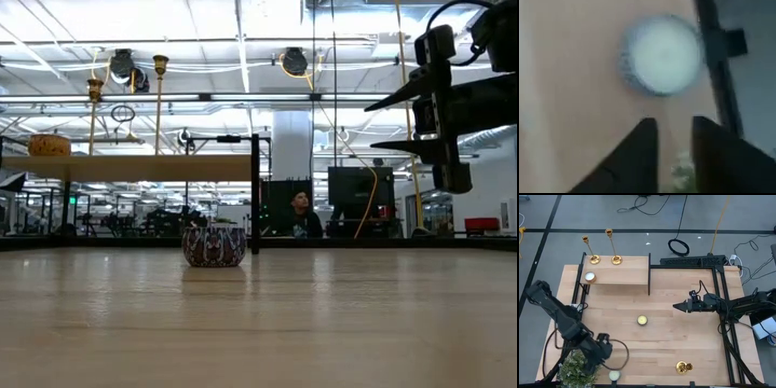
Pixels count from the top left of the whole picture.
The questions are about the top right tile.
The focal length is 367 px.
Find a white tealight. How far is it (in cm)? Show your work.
Location: (661, 53)
Opposite edges: (619, 55), (702, 55)
Span in pixels = 702 - 619 = 83 px
Actual span ≈ 6.6 cm
Distance = focal length * actual span / span in pixels = 367 * 6.6 / 83 = 29.2 cm
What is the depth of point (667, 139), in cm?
29.8
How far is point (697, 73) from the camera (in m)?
0.303
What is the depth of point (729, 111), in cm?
31.3
